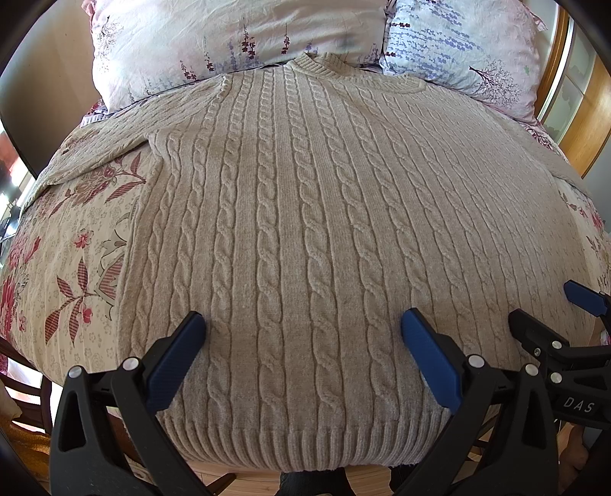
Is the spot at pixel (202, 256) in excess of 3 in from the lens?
Yes.

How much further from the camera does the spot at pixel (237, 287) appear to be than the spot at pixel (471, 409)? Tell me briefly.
It's 3.1 in deeper.

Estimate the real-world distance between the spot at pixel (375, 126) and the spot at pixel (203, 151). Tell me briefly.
About 5.9 in.

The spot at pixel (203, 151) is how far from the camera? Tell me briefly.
It's roughly 6.5 in from the lens.

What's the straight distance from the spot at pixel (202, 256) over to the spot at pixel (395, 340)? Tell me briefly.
I'd say 4.5 in.

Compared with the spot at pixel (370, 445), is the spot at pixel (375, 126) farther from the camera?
Yes.

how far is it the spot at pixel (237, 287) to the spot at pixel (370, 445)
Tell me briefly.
Roughly 4.1 in.

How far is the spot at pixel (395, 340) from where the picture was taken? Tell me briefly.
4.1 in, roughly.

